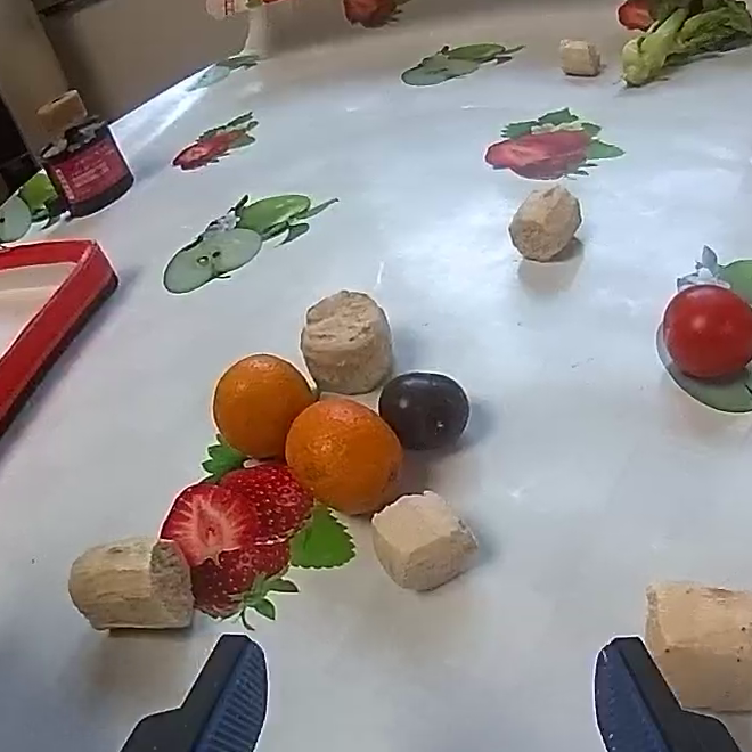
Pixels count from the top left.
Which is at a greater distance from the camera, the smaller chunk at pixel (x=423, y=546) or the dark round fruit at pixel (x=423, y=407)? That would be the dark round fruit.
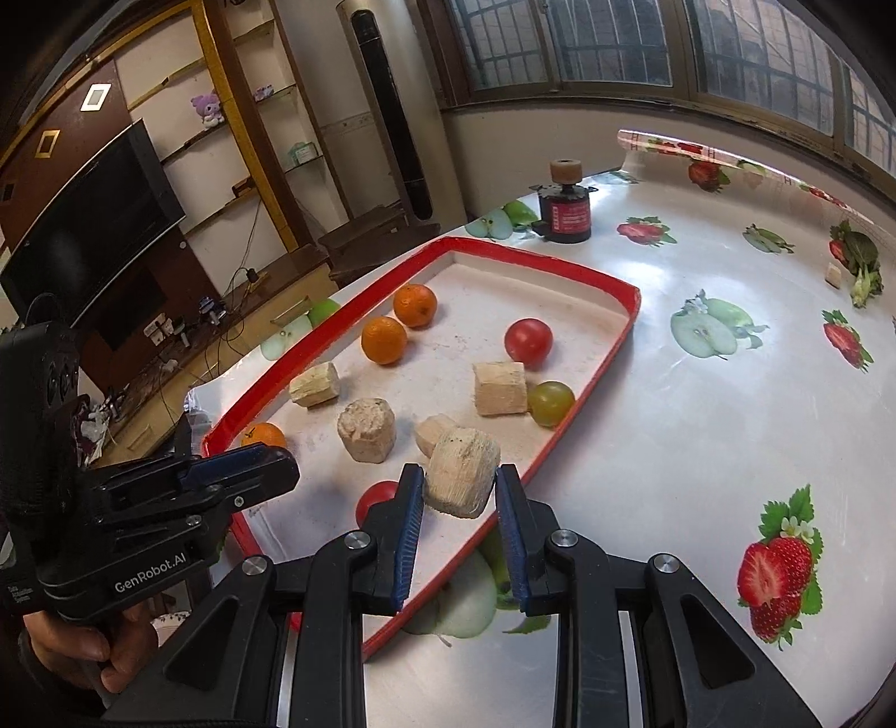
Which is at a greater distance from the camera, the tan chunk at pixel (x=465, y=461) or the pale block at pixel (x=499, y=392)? That would be the pale block.
